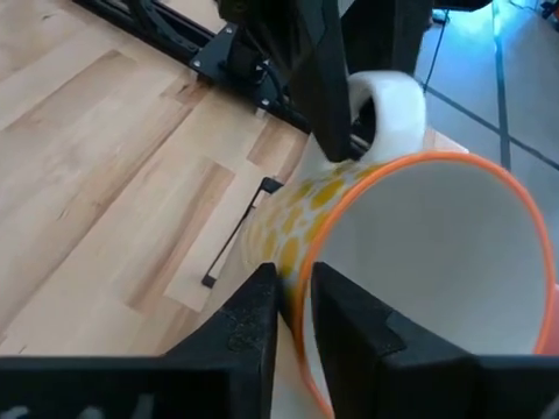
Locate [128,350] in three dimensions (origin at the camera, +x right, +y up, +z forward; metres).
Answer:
(-0.131, -0.123, 0.318)

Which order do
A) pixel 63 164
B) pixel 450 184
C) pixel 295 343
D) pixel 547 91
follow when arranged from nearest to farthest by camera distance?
pixel 295 343
pixel 450 184
pixel 63 164
pixel 547 91

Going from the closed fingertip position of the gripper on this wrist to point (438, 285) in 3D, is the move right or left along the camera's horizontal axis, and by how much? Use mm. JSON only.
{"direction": "right", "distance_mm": 52}

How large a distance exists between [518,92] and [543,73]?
0.600 metres

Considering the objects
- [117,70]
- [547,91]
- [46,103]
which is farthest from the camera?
[547,91]

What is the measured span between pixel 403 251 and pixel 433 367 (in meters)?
0.100

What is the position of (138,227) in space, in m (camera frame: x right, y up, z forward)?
(-0.146, -0.019, 0.381)

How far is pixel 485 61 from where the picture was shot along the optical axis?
269.3cm

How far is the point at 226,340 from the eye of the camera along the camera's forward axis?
6.2cm

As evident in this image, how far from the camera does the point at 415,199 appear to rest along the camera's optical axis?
13.0 cm

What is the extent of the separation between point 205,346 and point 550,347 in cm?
21.3

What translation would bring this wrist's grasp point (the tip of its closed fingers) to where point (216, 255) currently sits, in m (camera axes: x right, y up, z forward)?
(-0.073, -0.030, 0.290)

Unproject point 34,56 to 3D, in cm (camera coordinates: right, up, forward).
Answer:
(-30.0, 18.7, 44.2)

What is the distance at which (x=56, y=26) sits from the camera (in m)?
0.482

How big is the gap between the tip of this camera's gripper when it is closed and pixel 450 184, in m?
0.058

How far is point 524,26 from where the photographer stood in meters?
3.441

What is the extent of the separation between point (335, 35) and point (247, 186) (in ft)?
1.131

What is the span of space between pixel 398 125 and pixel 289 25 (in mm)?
62

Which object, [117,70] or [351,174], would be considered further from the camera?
[117,70]

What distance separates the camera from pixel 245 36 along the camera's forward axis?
0.480m

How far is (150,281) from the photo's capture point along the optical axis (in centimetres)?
35.8

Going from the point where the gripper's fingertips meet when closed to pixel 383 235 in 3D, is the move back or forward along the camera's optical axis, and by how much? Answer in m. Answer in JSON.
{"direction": "forward", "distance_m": 0.032}

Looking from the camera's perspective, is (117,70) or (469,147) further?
(469,147)

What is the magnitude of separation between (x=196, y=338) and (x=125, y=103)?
462 millimetres

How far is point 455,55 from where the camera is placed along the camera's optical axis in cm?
255.4

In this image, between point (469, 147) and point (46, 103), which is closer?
point (46, 103)

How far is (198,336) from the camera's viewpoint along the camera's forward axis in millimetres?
63
